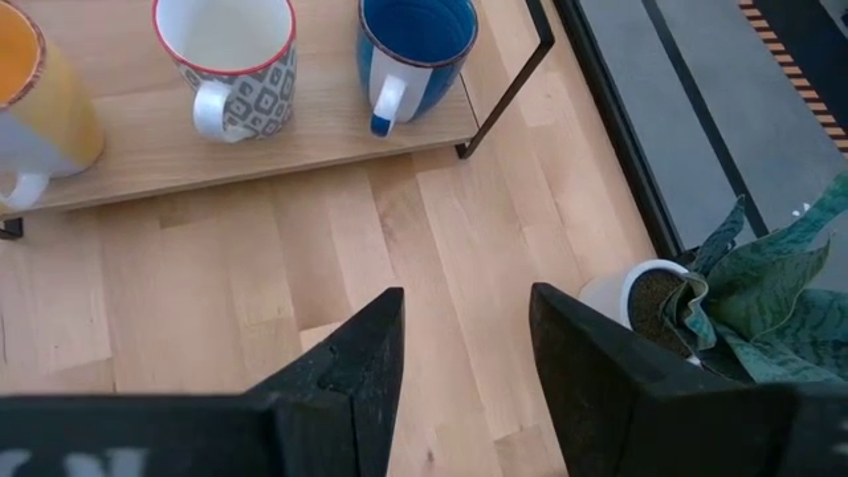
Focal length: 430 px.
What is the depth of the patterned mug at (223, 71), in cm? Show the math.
True size ≈ 6.8 cm
Opposite edges: (180, 71), (294, 71)
Size in pixels = 294 − 180 = 114 px
Depth = focal length × true size / size in pixels = 430 × 6.8 / 114 = 25.6 cm
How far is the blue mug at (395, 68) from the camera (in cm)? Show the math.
True size ≈ 7.9 cm
Opposite edges: (359, 68), (460, 68)
Size in pixels = 460 − 359 = 101 px
Depth = focal length × true size / size in pixels = 430 × 7.9 / 101 = 33.6 cm
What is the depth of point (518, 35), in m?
0.514
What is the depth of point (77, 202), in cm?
30.8
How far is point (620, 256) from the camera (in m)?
0.445
